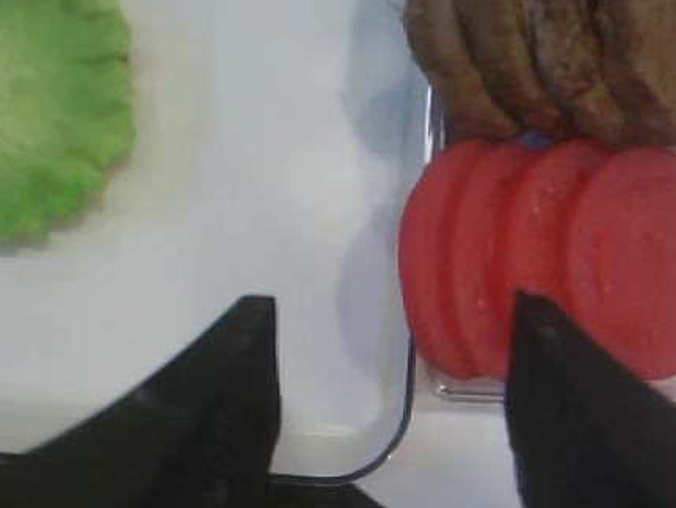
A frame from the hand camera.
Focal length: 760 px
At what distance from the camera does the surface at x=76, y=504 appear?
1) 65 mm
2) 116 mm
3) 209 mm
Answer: 1)
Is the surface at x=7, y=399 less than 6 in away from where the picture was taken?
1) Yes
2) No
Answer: 2)
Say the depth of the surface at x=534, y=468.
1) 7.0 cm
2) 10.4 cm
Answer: 2)
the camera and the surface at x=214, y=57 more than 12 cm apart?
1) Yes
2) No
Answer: 1)
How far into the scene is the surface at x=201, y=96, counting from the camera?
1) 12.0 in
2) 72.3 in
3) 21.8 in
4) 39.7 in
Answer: 1)
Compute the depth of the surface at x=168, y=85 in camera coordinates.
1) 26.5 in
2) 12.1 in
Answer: 2)
